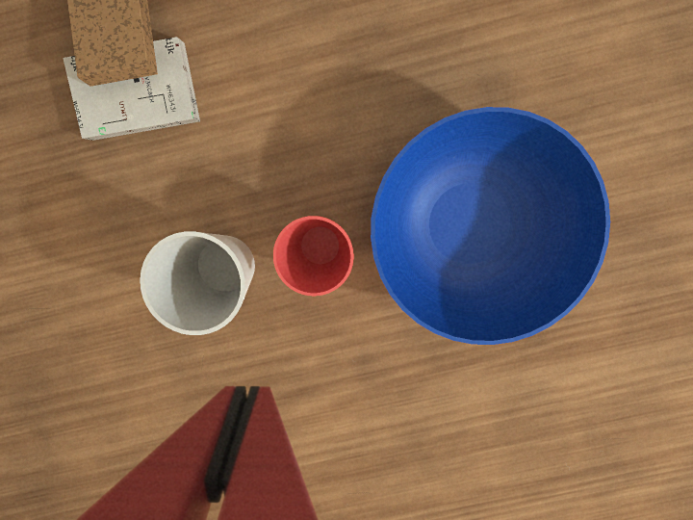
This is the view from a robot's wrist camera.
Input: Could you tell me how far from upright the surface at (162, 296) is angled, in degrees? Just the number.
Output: 8
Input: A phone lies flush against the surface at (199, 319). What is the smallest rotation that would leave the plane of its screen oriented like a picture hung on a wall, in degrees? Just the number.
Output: 8
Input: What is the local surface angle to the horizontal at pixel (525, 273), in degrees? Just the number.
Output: 45
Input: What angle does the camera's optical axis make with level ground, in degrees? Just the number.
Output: 82
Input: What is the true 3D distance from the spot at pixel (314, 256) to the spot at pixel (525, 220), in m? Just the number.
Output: 0.174
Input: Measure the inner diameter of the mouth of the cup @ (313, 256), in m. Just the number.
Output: 0.052
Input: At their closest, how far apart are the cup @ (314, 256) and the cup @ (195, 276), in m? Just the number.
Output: 0.020
